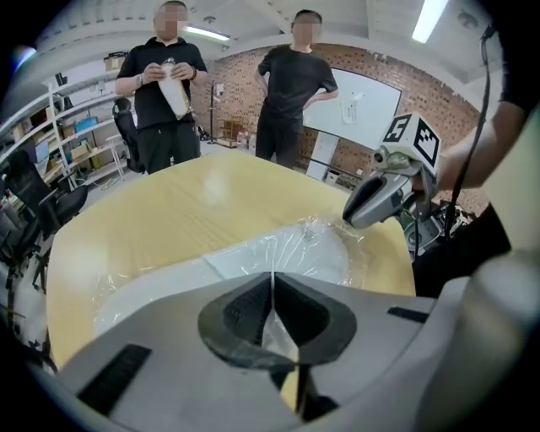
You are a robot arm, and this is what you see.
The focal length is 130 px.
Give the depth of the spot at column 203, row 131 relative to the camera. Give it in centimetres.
350.7
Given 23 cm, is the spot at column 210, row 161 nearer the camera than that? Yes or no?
No
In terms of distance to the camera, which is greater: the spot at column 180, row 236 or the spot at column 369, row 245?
spot at column 369, row 245
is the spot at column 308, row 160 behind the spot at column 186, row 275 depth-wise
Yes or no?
Yes
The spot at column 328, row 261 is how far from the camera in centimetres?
15.9
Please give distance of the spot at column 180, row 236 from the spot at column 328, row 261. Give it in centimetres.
20.8
